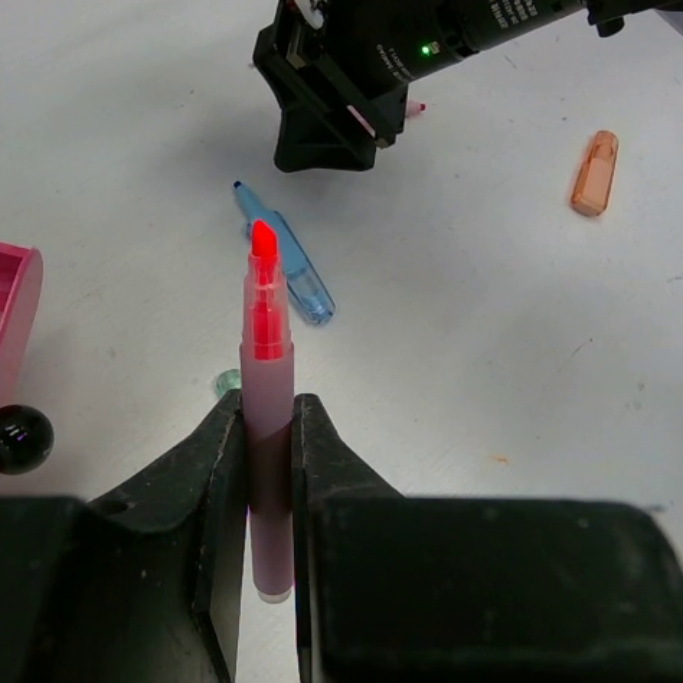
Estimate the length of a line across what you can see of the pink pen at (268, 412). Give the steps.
Actual span ≈ 1.0 cm
Edges: (242, 412), (291, 412)
Span in pixels = 291 - 242 = 49 px
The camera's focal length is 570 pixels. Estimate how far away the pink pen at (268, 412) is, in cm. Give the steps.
Distance from the camera = focal length · actual span / span in pixels = 570 · 1.0 / 49 = 11.6 cm
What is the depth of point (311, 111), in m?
0.31
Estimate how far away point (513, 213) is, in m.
0.44
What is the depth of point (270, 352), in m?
0.11
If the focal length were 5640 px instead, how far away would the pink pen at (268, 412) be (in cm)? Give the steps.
Distance from the camera = focal length · actual span / span in pixels = 5640 · 1.0 / 49 = 115.1 cm
